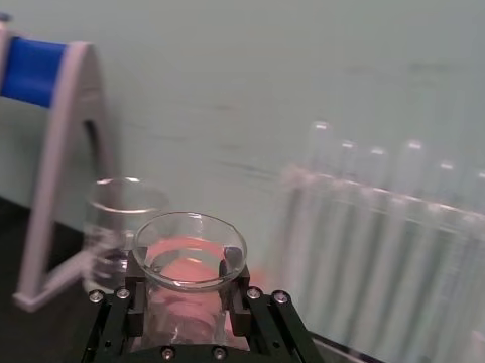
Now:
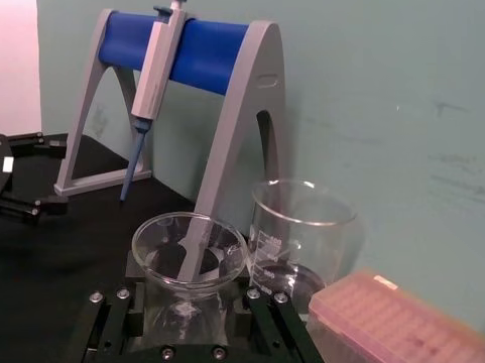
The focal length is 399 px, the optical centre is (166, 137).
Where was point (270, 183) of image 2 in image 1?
[100, 182]
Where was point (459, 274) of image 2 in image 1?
[243, 232]
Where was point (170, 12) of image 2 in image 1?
out of view
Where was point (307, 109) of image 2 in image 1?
[127, 115]
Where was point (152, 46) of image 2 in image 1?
out of view
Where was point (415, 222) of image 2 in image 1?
[213, 198]
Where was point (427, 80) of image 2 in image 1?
[210, 88]
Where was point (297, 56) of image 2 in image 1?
[116, 71]
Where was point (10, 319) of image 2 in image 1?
out of view
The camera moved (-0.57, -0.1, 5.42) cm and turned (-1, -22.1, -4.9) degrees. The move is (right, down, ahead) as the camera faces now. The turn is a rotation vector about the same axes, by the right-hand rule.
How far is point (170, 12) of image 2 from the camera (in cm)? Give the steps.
Match in image 1: out of view, so can't triangulate
Estimated depth: about 40.5 cm
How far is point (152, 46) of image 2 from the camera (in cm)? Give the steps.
Match in image 1: out of view, so can't triangulate
Estimated depth: about 41.5 cm
